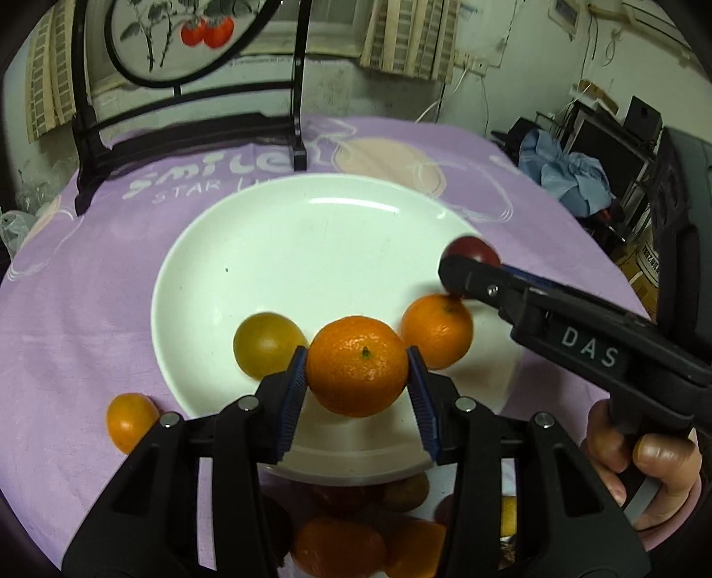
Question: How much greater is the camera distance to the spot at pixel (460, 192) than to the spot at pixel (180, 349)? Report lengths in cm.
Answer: Around 19.7 centimeters

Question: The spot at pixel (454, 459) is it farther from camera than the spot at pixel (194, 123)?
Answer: No

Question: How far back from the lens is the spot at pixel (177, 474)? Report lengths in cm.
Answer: Around 4.5 centimeters

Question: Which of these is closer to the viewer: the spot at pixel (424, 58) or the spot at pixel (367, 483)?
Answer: The spot at pixel (367, 483)

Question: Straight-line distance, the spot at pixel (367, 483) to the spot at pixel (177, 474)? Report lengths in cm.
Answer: Around 7.9 centimeters

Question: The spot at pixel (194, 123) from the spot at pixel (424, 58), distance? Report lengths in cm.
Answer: Around 76.5 centimeters

